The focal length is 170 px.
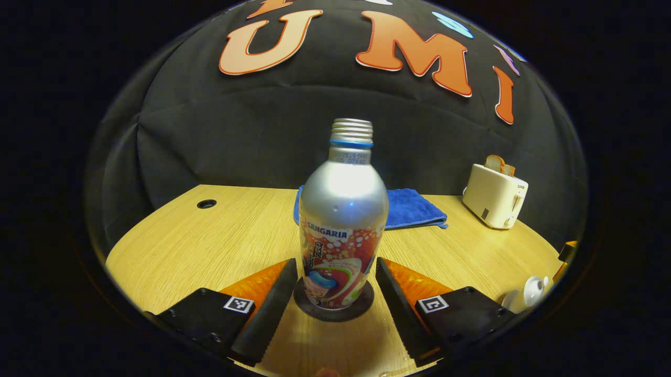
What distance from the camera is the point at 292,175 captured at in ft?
1.364

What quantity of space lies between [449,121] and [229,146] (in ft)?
1.972

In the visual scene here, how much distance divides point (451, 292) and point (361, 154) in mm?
113

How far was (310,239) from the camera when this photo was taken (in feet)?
0.319

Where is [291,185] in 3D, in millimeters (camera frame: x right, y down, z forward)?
(-115, -18, 432)

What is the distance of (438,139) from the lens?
0.377 meters

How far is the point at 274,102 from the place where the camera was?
1.031 feet

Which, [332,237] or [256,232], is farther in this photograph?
[256,232]

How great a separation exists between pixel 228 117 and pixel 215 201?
241 millimetres

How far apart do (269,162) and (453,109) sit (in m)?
0.532

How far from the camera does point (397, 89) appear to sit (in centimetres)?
30.3

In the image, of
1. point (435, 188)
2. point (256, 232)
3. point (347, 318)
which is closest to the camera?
point (347, 318)

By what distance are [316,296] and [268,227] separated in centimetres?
19.0

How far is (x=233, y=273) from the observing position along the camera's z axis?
6.42 inches

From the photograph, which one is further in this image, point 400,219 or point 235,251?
point 400,219

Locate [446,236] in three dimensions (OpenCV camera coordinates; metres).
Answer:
(0.221, 0.101, 0.268)

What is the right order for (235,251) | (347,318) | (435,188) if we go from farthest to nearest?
(435,188), (235,251), (347,318)

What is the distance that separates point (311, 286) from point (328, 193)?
94 mm

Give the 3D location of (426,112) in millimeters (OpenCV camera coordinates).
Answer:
(235, -228, 335)

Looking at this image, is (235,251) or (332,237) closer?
(332,237)

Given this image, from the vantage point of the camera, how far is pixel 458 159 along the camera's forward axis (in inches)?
16.24

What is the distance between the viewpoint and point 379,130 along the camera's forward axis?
0.360 m

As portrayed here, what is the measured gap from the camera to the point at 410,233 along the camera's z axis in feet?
0.907
